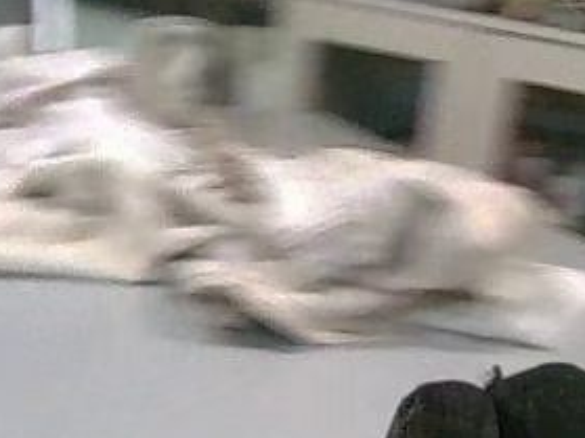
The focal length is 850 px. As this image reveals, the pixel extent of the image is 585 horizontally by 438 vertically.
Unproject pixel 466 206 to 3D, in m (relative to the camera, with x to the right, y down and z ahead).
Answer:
(0.100, -0.007, 0.483)

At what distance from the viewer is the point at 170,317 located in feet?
1.587

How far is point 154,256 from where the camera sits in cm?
51.4

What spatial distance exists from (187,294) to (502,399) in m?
0.437

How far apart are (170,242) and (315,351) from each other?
0.366 ft

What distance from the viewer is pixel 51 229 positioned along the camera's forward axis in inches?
21.72

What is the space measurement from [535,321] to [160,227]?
0.767 ft

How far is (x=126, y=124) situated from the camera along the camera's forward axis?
64.7 centimetres

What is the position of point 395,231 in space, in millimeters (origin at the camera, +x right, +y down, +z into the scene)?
(56, 7, 460)

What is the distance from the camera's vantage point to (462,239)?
479mm

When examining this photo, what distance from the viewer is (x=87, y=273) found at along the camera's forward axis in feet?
1.720

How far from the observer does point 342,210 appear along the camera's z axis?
1.485 feet

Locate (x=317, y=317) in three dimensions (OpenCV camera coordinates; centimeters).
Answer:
(1.4, 5.3, 46.0)

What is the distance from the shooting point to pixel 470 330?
1.634ft

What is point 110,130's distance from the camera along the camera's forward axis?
0.636 metres

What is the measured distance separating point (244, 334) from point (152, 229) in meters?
0.092
